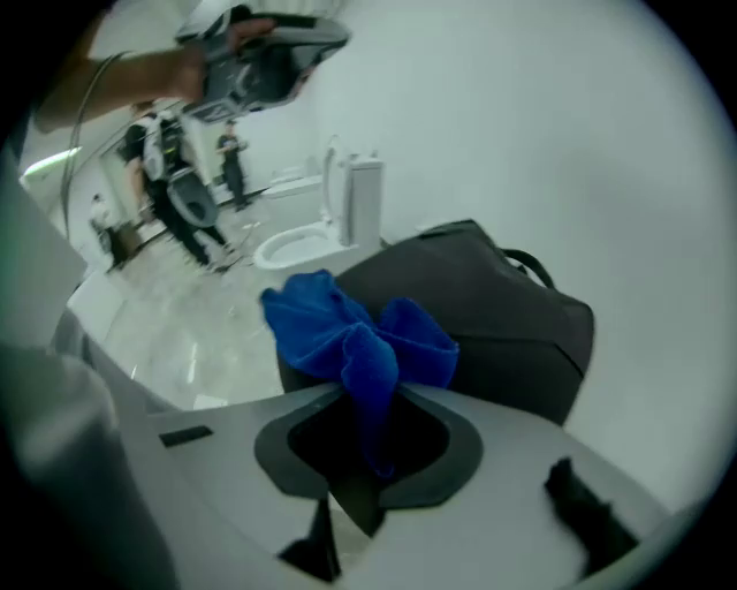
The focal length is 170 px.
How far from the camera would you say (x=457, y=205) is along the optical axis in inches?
26.30

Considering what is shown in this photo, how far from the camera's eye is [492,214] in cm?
54.2

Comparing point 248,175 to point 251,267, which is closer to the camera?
point 251,267

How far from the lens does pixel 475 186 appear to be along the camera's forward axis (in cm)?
55.9

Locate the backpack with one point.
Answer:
(485, 310)

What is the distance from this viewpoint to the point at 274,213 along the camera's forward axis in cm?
124.3

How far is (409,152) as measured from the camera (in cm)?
79.2

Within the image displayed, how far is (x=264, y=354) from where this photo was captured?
869 millimetres

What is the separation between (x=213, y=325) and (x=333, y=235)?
1.091 m

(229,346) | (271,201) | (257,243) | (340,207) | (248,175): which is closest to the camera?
(340,207)

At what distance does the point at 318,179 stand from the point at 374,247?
3.371ft

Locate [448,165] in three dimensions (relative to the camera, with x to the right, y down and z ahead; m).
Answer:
(0.337, -0.579, 0.625)

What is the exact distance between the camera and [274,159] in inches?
101.90

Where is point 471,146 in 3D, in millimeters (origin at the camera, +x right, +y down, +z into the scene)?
(384, -578, 493)

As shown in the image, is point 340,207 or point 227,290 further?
point 227,290

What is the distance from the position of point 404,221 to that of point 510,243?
0.685 meters

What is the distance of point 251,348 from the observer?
889 mm

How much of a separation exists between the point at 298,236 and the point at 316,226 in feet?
0.362

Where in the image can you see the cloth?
(357, 340)
